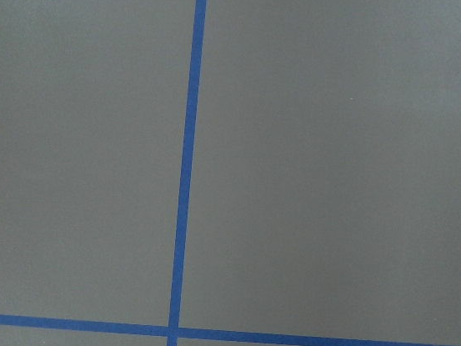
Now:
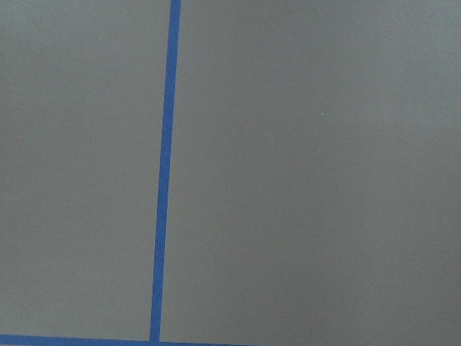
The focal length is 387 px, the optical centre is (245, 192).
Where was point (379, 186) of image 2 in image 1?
[408, 174]
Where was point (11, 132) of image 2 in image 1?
[32, 108]
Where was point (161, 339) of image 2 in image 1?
[180, 325]
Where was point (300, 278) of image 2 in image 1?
[324, 266]
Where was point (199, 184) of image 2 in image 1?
[223, 167]
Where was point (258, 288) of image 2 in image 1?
[280, 276]
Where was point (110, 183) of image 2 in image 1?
[132, 163]
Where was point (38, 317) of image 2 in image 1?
[55, 299]
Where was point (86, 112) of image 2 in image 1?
[109, 90]
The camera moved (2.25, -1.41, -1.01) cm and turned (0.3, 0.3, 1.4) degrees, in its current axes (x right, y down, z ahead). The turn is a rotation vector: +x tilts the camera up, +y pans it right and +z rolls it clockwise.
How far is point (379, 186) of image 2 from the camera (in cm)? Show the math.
In image 1: (408, 174)
Lens distortion: small
With the camera's turn undone = (408, 174) rotated by (-0.3, -0.3, -1.4) degrees = (405, 172)
Shift in x = 405 - 379 = 26 px
Pixels from centre = 405 - 245 = 160 px
Depth = (focal length * move right - pixels from centre * move ahead) / shift = (387 * 2.25 - 160 * (-1.01)) / 26 = (870.75 - (-161.6)) / 26 = 1032.35 / 26 = 39.7 cm
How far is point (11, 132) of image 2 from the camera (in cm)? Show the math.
In image 1: (32, 108)
Lens distortion: small
With the camera's turn undone = (32, 108) rotated by (-0.3, -0.3, -1.4) degrees = (28, 115)
Shift in x = 28 - 11 = 17 px
Pixels from centre = 28 - 245 = -217 px
Depth = (focal length * move right - pixels from centre * move ahead) / shift = (387 * 2.25 - (-217) * (-1.01)) / 17 = (870.75 - 219.17) / 17 = 651.58 / 17 = 38.3 cm
